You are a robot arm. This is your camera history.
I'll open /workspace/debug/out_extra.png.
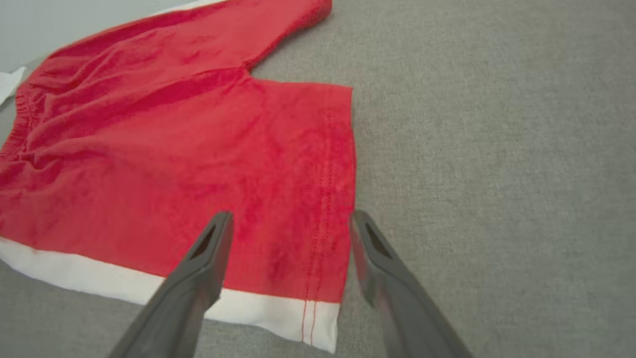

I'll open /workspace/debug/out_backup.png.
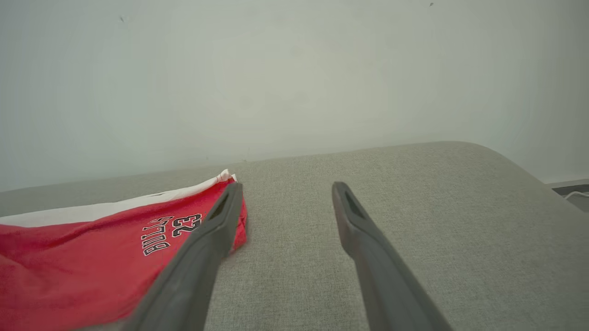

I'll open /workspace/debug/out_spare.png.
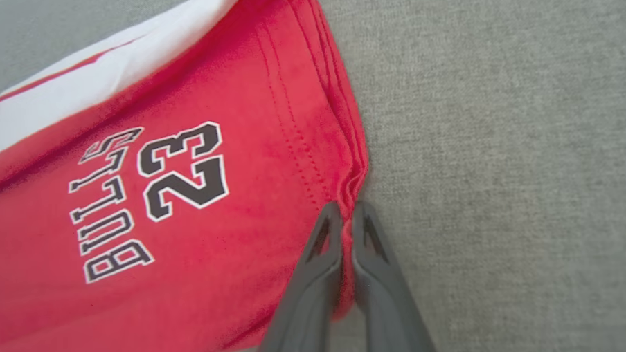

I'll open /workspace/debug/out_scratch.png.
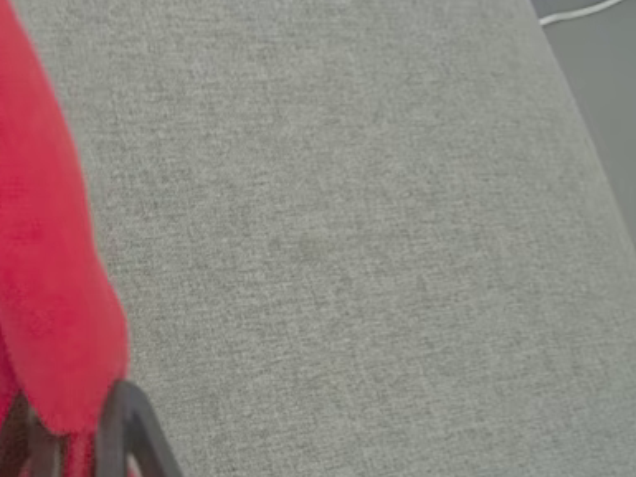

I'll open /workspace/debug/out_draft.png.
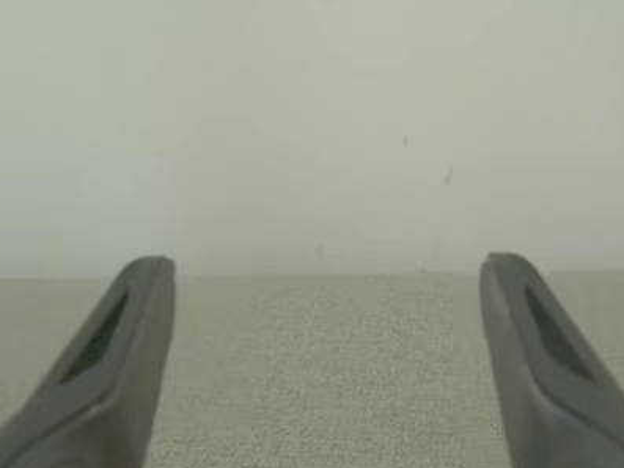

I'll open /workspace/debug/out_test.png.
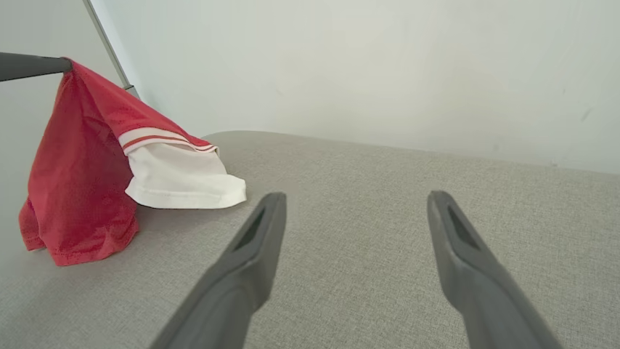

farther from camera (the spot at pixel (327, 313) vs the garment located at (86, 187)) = the garment located at (86, 187)
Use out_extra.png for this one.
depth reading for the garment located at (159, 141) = 18.9 centimetres
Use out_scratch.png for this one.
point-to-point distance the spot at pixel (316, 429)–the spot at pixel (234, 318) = 3.6 centimetres
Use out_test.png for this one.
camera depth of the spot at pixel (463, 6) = 44.8 centimetres
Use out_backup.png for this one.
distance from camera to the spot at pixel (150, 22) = 38.6 centimetres
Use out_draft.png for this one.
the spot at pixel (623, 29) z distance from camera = 51.5 centimetres
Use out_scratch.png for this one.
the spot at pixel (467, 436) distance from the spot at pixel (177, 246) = 9.5 centimetres
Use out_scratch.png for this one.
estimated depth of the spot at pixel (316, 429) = 21.3 centimetres
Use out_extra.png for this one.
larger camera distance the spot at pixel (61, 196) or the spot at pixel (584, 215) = the spot at pixel (61, 196)
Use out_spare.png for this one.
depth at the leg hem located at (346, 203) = 9.9 centimetres
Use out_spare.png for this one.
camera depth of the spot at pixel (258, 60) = 12.6 centimetres
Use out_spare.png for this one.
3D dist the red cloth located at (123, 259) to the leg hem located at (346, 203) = 7.7 centimetres
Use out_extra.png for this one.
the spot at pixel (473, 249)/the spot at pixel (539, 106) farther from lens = the spot at pixel (539, 106)
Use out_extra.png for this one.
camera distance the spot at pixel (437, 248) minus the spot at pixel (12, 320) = -3.2 centimetres
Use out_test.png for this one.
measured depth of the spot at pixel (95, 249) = 39.5 centimetres
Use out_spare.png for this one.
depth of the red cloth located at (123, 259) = 11.9 centimetres
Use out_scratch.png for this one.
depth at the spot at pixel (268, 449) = 20.5 centimetres
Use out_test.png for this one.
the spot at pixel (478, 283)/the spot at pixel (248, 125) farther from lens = the spot at pixel (248, 125)
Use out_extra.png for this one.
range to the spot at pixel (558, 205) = 13.9 centimetres
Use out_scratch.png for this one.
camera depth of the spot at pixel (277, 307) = 22.2 centimetres
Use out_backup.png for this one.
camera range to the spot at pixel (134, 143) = 51.6 centimetres
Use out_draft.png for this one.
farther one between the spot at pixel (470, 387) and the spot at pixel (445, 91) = the spot at pixel (445, 91)
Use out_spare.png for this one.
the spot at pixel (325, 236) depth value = 8.8 centimetres
